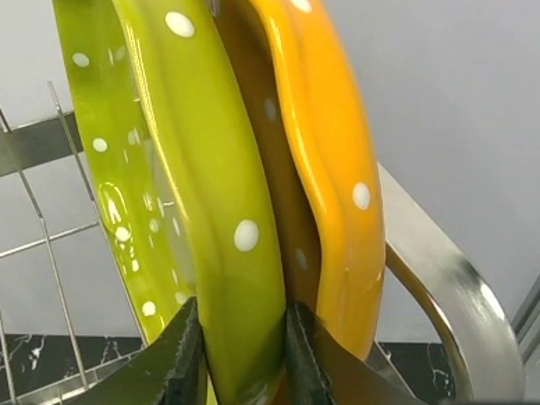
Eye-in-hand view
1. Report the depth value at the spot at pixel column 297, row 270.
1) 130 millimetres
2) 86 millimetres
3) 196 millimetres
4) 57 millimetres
1) 130 millimetres
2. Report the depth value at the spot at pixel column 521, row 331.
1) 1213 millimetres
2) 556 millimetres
2) 556 millimetres
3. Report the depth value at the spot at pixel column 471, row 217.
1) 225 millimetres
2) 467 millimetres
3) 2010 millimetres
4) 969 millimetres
2) 467 millimetres
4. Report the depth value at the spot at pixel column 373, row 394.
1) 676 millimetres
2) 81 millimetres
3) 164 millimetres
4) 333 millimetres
2) 81 millimetres
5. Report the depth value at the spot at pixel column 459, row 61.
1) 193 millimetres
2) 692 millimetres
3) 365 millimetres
3) 365 millimetres
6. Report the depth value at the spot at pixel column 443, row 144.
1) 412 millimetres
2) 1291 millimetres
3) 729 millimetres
1) 412 millimetres
